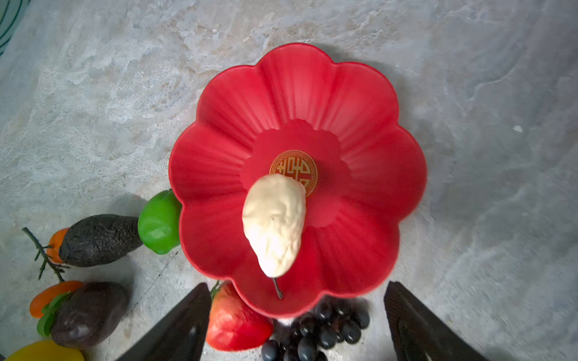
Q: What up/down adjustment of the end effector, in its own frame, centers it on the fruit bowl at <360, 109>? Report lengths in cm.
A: 5.1 up
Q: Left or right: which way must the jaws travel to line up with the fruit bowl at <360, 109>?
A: right
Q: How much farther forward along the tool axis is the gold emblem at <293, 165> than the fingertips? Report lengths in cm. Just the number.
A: 16.8
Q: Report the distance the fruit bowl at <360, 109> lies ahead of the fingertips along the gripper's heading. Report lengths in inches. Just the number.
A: 6.5
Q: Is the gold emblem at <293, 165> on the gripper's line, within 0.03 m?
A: yes
